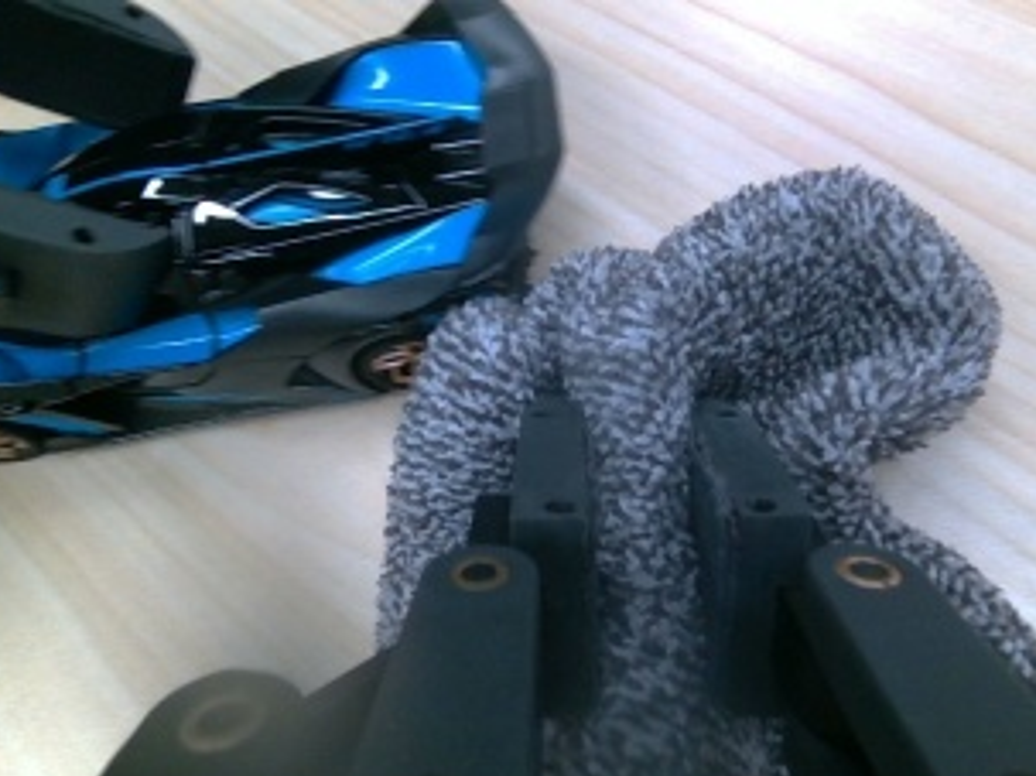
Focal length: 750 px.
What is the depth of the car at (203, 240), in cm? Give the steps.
True size ≈ 5.8 cm
Endpoints: (165, 109), (254, 411)
Size in pixels = sqrt((254 - 165)^2 + (411 - 109)^2) = 315 px
Distance from the camera = focal length * true size / size in pixels = 750 * 5.8 / 315 = 13.8 cm
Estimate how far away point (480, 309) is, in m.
0.098
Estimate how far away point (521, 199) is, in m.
0.115
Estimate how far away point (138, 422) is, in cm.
14.1
